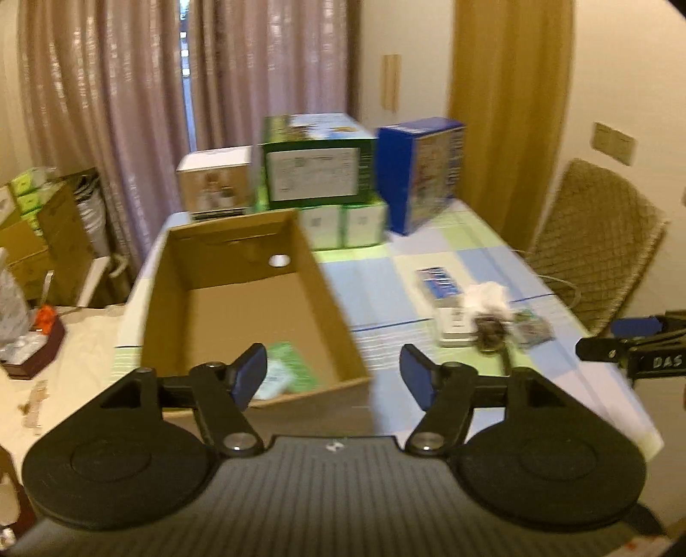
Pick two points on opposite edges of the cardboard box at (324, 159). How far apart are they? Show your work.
Actual span ≈ 19.1 cm
Endpoints: (263, 163), (372, 156)
Apparent span = √((372 − 263)² + (163 − 156)²) = 109 px
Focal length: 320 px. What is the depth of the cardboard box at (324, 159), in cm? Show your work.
Distance from the camera = focal length × actual span / apparent span = 320 × 19.1 / 109 = 56.1 cm
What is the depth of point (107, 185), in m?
1.281
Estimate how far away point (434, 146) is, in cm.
62.5
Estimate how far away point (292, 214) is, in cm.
50.1
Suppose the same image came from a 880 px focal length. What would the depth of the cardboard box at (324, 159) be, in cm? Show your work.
Distance from the camera = focal length × actual span / apparent span = 880 × 19.1 / 109 = 154.2 cm
